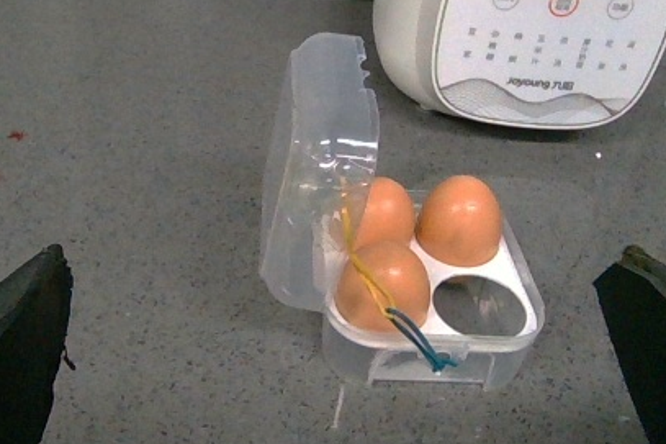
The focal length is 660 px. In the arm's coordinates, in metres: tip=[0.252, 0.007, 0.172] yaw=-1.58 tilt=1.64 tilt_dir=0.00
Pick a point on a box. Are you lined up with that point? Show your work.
Box: at (483, 323)
Going straight down, the gripper lands: below the picture
Error right in the picture ~ 0.087 m
Error up in the picture ~ 0.142 m
Picture right, in the arm's axes = (cos(yaw), sin(yaw)) = (cos(-1.58), sin(-1.58)) = (-0.009, -1.000)
Picture up, in the arm's axes = (-sin(yaw), cos(yaw)) = (1.000, -0.009)
Move = error right * picture right + error up * picture up = 0.087 * (-0.009, -1.000) + 0.142 * (1.000, -0.009) = (0.141, -0.088) m
Target = tip + move = (0.252, 0.007) + (0.141, -0.088) = (0.393, -0.081) m
Length of the move = sqrt(0.141**2 + (-0.088)**2) = 0.166 m
Lined up (within 0.02 m)? 0.166 >= 0.02, so no
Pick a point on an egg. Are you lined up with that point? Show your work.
Egg: at (462, 222)
Going straight down, the gripper lands: below the picture
Error right in the picture ~ 0.081 m
Error up in the picture ~ 0.177 m
Picture right, in the arm's axes = (cos(yaw), sin(yaw)) = (cos(-1.58), sin(-1.58)) = (-0.009, -1.000)
Picture up, in the arm's axes = (-sin(yaw), cos(yaw)) = (1.000, -0.009)
Move = error right * picture right + error up * picture up = 0.081 * (-0.009, -1.000) + 0.177 * (1.000, -0.009) = (0.176, -0.083) m
Target = tip + move = (0.252, 0.007) + (0.176, -0.083) = (0.428, -0.076) m
Length of the move = sqrt(0.176**2 + (-0.083)**2) = 0.195 m
Lined up (within 0.02 m)? 0.195 >= 0.02, so no
